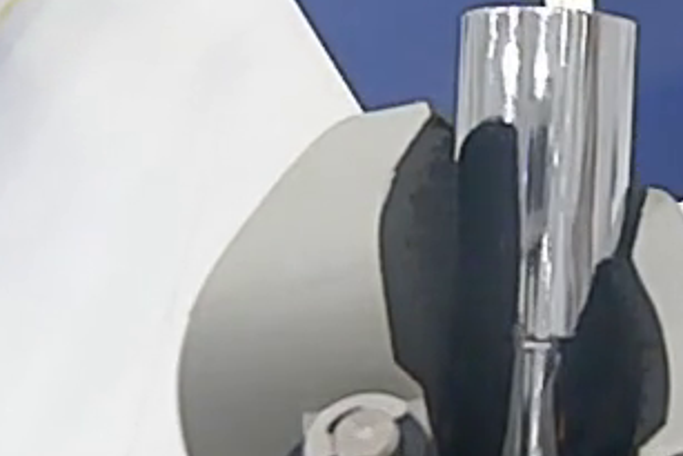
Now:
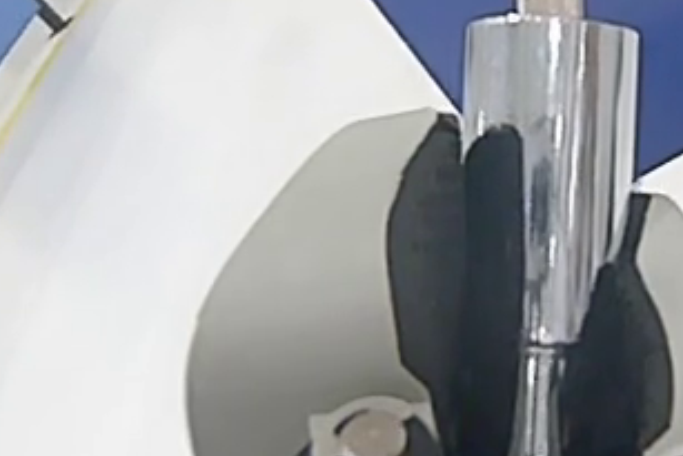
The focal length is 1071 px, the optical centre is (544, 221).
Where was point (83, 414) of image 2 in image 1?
out of view
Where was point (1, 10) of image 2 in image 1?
out of view
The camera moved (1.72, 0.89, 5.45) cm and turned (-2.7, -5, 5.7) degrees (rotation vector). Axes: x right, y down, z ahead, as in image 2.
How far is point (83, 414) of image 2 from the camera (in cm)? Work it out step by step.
Match in image 1: out of view, so can't triangulate
Estimated depth ≈ 219.0 cm
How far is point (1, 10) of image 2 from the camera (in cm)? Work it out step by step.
Match in image 1: out of view, so can't triangulate
Estimated depth ≈ 498.6 cm
